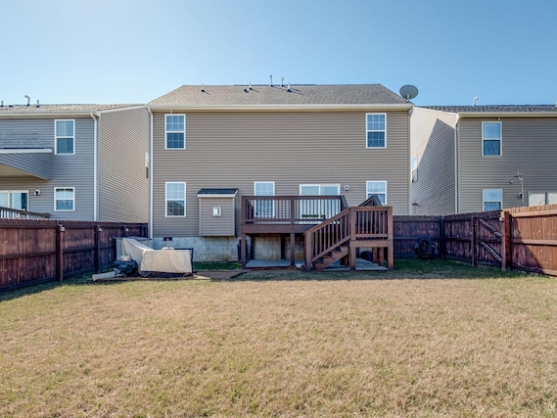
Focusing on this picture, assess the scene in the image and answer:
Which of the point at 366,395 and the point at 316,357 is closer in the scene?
the point at 366,395

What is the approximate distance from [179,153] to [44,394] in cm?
1146

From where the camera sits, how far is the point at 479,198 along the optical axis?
569 inches

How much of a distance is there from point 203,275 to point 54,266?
3.49m

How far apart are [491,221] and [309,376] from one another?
901cm

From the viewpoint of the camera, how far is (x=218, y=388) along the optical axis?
2.74 m

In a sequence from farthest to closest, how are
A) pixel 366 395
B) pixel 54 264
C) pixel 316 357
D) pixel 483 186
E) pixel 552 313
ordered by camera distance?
pixel 483 186
pixel 54 264
pixel 552 313
pixel 316 357
pixel 366 395

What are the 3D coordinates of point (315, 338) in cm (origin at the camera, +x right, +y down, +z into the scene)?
(39, 138, 386)

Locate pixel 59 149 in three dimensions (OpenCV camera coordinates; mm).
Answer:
(-8391, -2286, 13435)

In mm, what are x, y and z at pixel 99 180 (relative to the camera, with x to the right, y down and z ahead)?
(-6819, -1082, 13416)

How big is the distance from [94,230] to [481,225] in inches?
432

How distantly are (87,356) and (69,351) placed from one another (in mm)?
300

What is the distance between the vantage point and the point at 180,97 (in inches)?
554

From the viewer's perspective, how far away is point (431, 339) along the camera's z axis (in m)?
3.82

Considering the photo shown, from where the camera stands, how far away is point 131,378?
2883mm

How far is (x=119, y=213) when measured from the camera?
15.2m

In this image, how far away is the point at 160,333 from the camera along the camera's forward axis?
402cm

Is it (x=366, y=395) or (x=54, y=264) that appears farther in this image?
(x=54, y=264)

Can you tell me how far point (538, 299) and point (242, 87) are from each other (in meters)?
13.0

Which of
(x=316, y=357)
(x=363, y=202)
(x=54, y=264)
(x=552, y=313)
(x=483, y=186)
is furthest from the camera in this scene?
(x=483, y=186)

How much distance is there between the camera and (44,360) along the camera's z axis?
3239mm

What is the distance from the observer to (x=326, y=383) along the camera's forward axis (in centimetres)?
284

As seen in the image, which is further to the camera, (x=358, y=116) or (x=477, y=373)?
(x=358, y=116)
